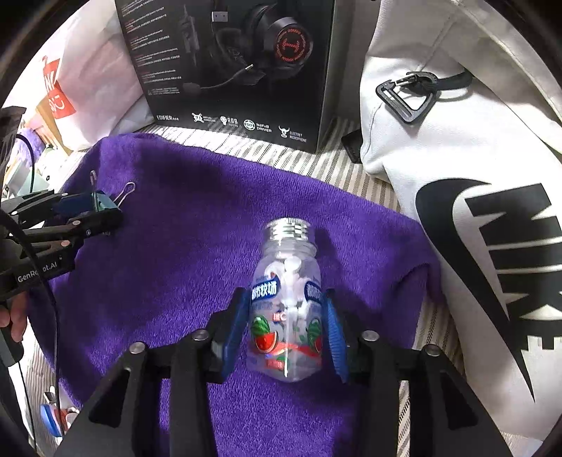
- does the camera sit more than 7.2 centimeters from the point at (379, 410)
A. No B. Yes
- A. No
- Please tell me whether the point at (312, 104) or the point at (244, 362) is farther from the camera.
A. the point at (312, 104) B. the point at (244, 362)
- A. the point at (312, 104)
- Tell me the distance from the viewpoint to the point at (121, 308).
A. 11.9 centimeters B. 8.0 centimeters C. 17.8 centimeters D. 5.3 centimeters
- A. 11.9 centimeters
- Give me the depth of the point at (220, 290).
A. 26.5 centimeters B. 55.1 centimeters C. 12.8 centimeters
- C. 12.8 centimeters
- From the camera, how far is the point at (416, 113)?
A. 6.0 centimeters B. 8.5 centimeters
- B. 8.5 centimeters
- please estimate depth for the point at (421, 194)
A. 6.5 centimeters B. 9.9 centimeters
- B. 9.9 centimeters
